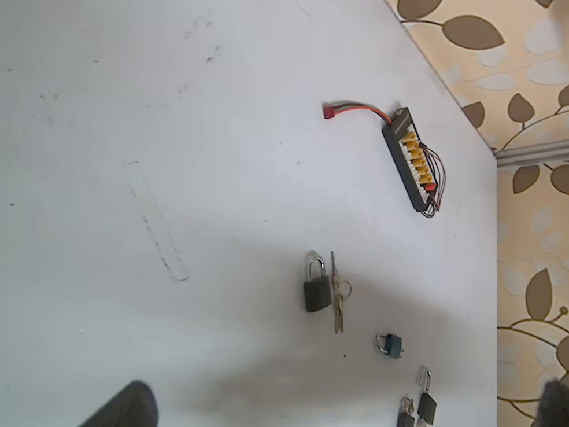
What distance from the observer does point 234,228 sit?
35.0 cm

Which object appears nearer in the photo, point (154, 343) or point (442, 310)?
point (154, 343)

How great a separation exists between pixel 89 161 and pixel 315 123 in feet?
0.763

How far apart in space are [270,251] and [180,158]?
116 mm

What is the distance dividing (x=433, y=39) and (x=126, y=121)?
0.577 meters

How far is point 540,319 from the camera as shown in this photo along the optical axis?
808 mm

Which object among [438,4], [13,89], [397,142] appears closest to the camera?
[13,89]

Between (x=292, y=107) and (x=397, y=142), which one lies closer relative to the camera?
(x=292, y=107)

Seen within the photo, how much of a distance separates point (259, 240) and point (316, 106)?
6.48 inches

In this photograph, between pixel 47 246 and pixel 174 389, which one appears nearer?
pixel 47 246

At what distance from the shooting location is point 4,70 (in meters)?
0.249

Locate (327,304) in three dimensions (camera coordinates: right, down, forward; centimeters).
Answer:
(4.8, 8.8, 40.9)

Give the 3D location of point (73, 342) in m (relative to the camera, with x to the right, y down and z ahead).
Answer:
(-0.125, 0.072, 0.266)

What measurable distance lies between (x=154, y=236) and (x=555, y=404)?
0.887 feet

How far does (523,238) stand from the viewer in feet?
2.889

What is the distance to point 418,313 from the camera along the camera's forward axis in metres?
0.565

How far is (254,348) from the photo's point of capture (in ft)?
1.170

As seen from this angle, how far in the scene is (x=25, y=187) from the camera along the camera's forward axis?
0.830 ft

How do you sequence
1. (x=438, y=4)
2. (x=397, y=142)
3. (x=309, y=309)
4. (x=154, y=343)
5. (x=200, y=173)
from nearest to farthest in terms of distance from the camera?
(x=154, y=343), (x=200, y=173), (x=309, y=309), (x=397, y=142), (x=438, y=4)

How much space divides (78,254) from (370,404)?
1.179 ft

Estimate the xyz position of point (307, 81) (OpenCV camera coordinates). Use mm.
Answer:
(29, -140, 430)

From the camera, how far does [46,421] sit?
10.07 inches

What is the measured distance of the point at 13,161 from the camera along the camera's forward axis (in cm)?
25.0
